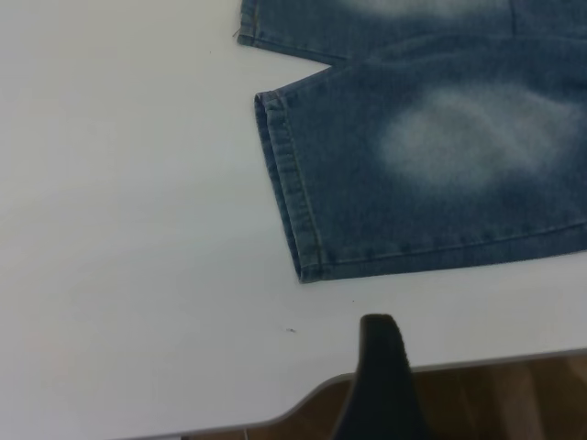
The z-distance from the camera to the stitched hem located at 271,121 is 0.46 metres.
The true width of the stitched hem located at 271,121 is 0.02 metres.
